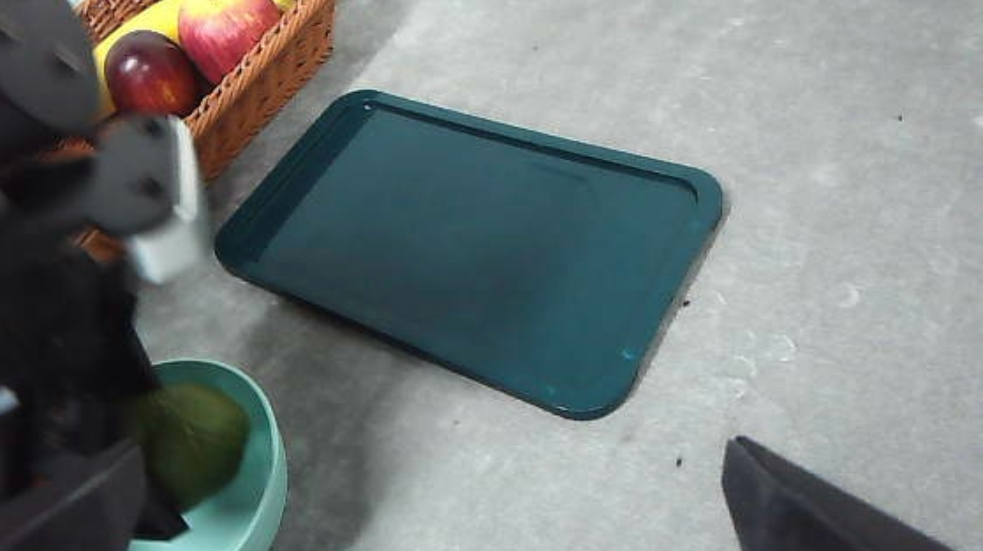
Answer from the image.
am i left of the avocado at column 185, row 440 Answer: no
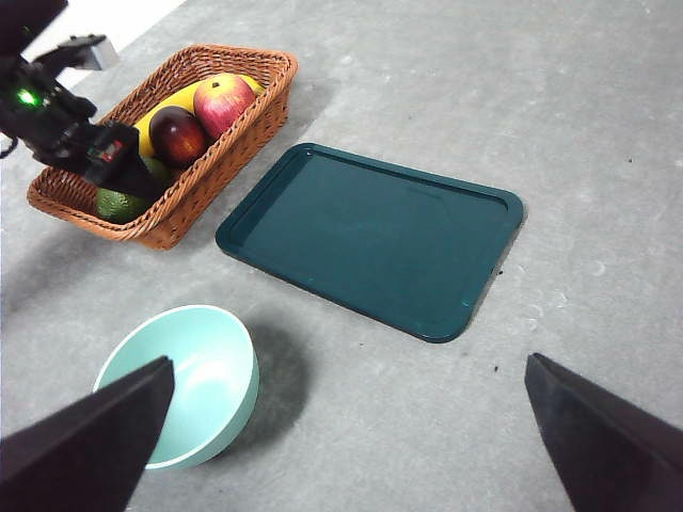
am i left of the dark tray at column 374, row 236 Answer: yes
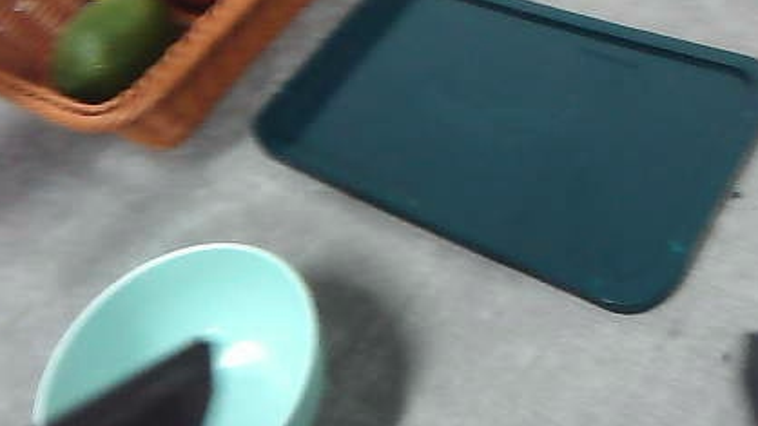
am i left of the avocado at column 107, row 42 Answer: no
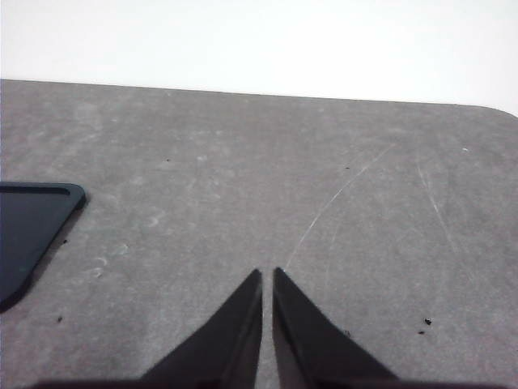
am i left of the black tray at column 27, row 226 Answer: no
